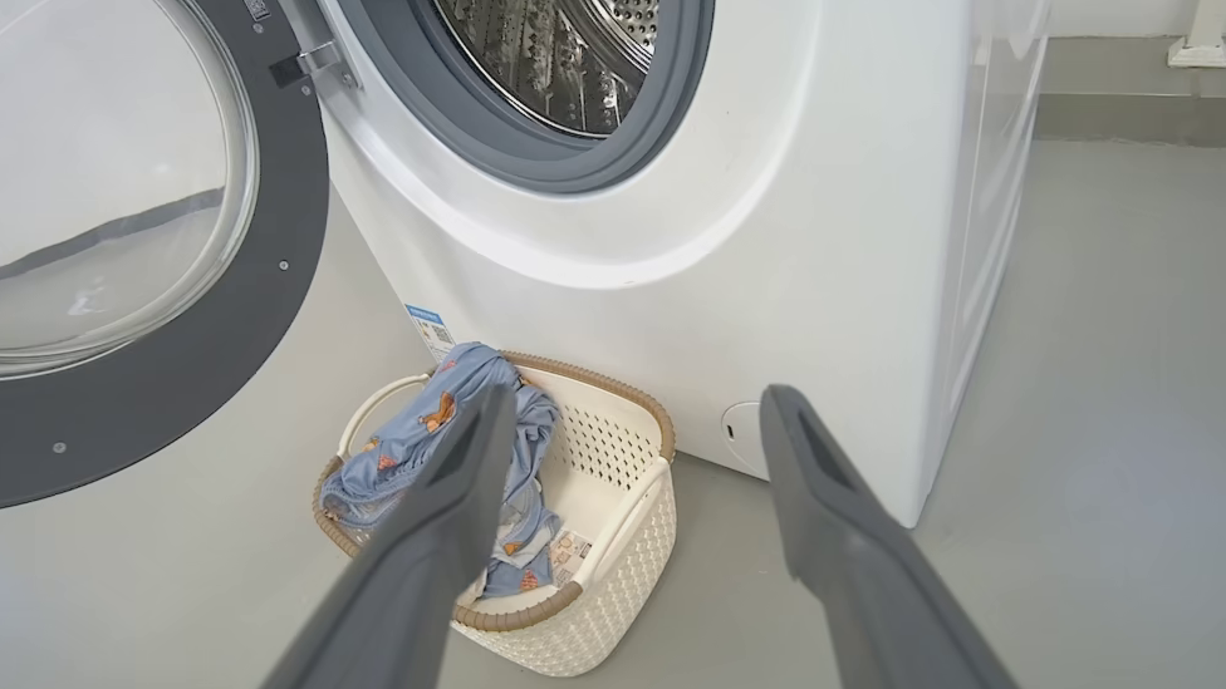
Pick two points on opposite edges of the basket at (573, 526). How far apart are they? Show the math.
Actual span: about 22.7 cm
Opposite edges: (543, 674), (604, 376)
Span in the image = sqrt((604 - 543)^2 + (674 - 376)^2) = 304 px
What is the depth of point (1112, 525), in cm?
46.3
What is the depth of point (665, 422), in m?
0.475
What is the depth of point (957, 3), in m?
0.248
